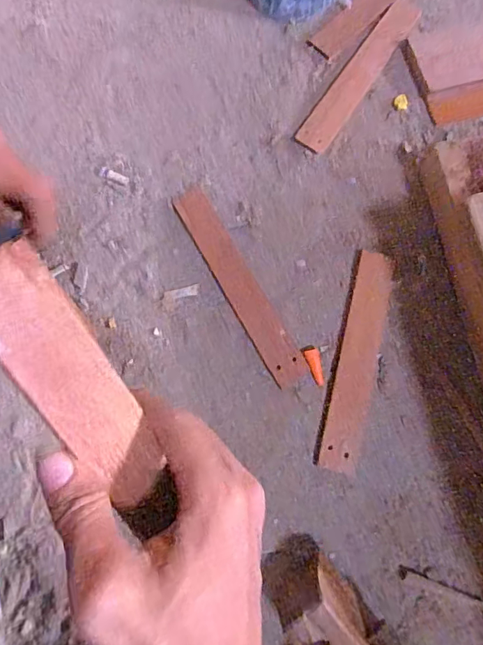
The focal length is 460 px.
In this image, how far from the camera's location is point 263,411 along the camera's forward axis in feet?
1.527

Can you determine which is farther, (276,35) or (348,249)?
(276,35)

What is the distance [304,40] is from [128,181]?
0.923 feet

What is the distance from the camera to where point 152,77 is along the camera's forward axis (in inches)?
22.50

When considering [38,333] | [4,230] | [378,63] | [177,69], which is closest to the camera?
[4,230]

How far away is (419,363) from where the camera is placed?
465 mm

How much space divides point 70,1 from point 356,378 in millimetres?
629

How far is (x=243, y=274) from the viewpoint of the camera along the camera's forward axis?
0.500 meters

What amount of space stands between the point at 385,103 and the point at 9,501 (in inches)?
22.54

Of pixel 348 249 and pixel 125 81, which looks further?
pixel 125 81

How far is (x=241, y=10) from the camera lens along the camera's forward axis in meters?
0.561

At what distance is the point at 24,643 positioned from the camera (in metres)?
0.458

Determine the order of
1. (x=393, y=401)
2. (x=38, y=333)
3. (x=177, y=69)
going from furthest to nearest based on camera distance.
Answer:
(x=177, y=69), (x=393, y=401), (x=38, y=333)

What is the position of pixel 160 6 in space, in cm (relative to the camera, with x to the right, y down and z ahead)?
(-11.2, -43.7, 60.1)

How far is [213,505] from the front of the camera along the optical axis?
211mm

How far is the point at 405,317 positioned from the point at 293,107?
0.277 m

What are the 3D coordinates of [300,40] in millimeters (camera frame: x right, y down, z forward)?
(73, -355, 536)

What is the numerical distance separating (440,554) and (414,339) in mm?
194

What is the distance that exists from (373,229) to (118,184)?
28.8 cm

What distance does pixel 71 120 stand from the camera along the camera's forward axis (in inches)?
21.73

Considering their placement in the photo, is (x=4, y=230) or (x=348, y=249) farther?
(x=348, y=249)

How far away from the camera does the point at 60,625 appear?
0.460 metres

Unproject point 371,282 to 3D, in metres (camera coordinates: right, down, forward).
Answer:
(0.140, -0.044, 0.482)
